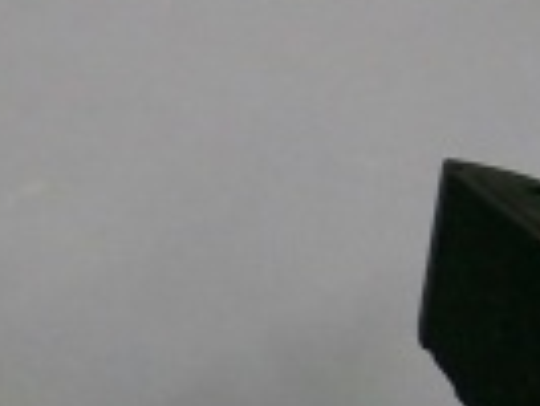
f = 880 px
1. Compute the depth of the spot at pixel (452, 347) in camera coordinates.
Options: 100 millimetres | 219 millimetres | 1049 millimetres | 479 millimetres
100 millimetres
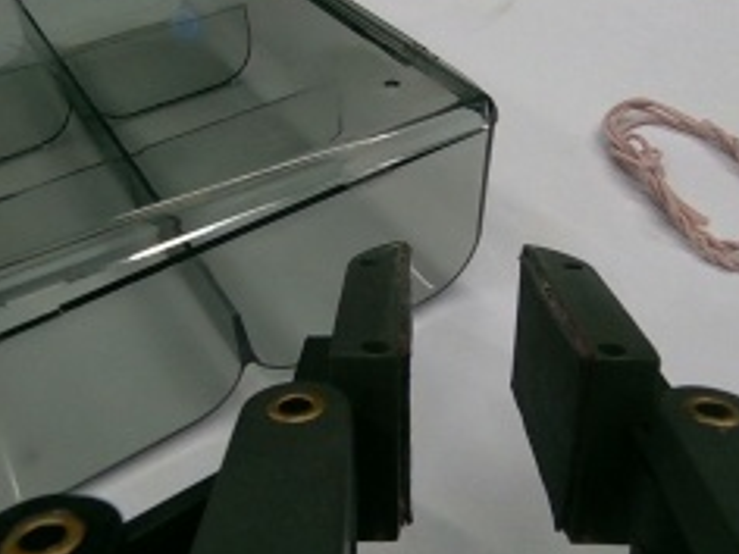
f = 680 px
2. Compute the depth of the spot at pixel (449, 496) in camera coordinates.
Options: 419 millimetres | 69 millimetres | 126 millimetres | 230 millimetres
126 millimetres
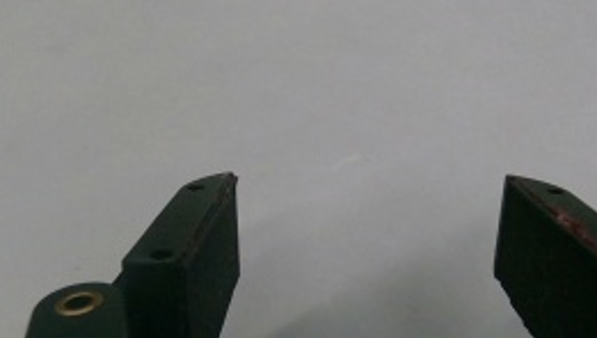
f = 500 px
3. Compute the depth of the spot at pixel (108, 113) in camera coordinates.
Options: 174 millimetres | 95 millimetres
174 millimetres
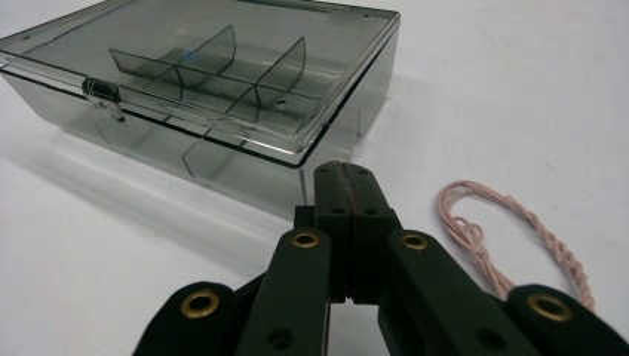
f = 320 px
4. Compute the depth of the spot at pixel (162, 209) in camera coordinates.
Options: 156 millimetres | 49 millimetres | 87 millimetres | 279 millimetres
156 millimetres
